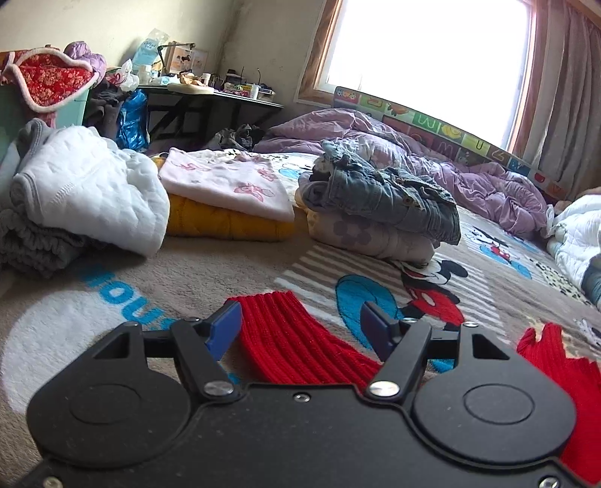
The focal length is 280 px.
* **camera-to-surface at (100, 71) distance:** 0.71 m
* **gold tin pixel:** not in the image
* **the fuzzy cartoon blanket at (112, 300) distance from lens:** 0.19 m
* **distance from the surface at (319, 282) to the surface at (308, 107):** 1.78 m
